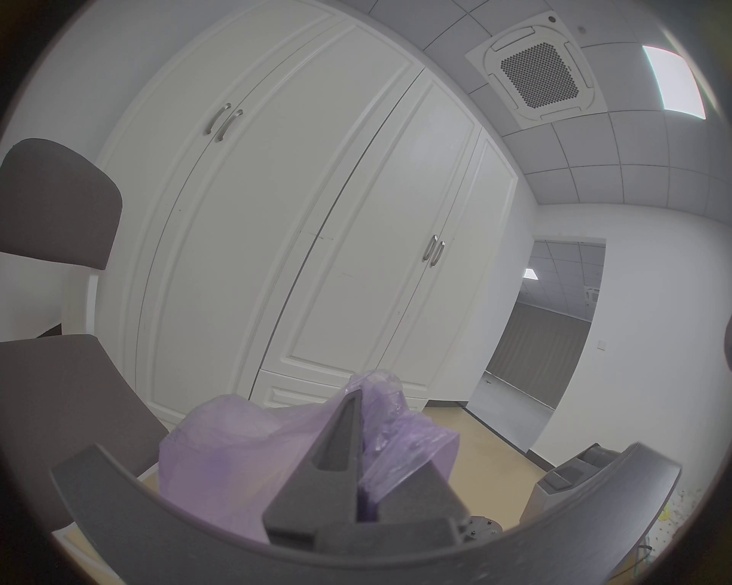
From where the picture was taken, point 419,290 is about 73.1 centimetres away.
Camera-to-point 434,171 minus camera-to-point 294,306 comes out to 9.2 centimetres.
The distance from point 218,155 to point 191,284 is 35.5 centimetres.
